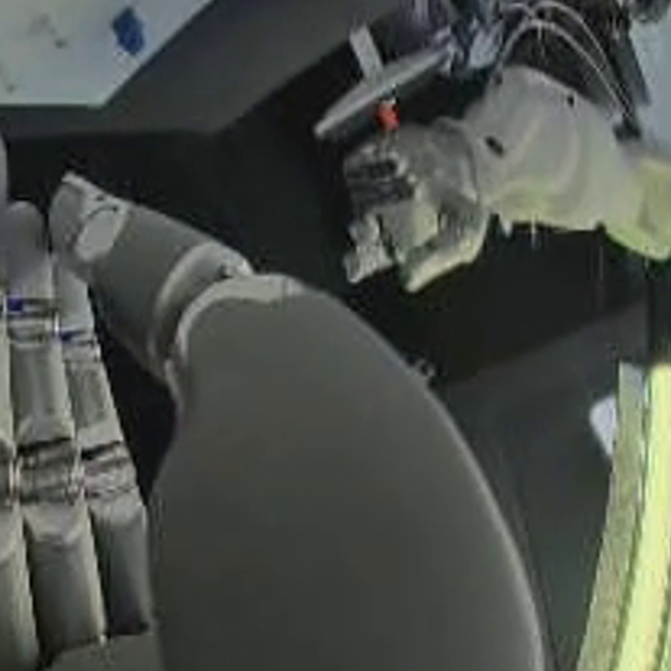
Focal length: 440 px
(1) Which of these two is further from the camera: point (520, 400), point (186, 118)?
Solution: Point (520, 400).
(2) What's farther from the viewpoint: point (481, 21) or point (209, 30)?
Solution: Point (481, 21).
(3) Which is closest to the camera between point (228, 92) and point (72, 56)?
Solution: Point (72, 56).
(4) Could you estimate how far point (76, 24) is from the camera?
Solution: 22.1 centimeters.
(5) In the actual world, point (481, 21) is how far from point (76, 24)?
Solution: 132.7 centimeters.
